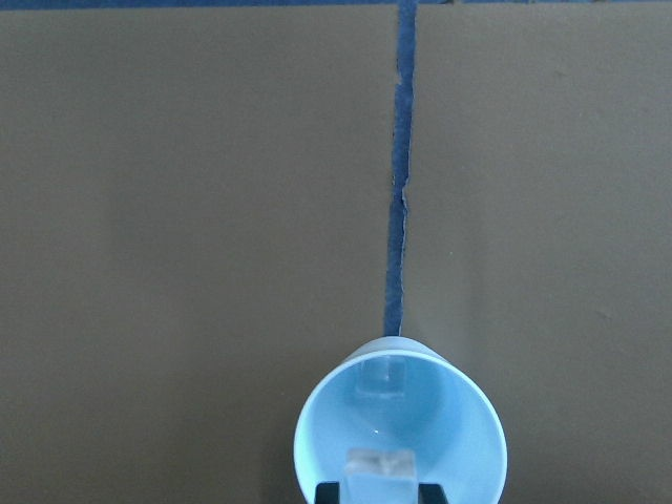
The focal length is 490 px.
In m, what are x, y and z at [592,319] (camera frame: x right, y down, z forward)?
(0.131, 0.036, 0.249)

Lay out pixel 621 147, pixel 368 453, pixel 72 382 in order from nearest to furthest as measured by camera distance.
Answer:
pixel 368 453 < pixel 621 147 < pixel 72 382

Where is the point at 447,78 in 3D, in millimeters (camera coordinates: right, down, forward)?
(58, -90, 253)

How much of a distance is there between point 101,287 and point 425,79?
212mm

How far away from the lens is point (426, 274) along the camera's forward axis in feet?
0.841

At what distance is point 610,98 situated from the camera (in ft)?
0.806

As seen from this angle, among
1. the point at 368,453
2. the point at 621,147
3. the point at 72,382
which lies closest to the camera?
the point at 368,453

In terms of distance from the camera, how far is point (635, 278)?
0.807 feet

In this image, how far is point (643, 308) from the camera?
0.246 meters

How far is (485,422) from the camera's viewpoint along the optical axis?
18.7cm

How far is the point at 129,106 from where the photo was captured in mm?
271

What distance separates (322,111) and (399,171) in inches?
2.06

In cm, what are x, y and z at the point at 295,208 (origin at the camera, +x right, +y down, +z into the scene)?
(-2.3, -2.3, 26.3)

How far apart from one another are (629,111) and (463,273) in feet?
0.381

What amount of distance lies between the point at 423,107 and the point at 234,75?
4.09 inches

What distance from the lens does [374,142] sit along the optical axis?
0.847 ft

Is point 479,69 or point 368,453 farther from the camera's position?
point 479,69

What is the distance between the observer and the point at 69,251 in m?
0.277

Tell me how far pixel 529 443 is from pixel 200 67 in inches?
10.53

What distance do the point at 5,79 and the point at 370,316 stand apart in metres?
0.249

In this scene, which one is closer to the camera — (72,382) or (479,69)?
(479,69)

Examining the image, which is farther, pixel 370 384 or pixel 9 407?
pixel 9 407

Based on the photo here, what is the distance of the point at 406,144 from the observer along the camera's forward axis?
0.841 feet
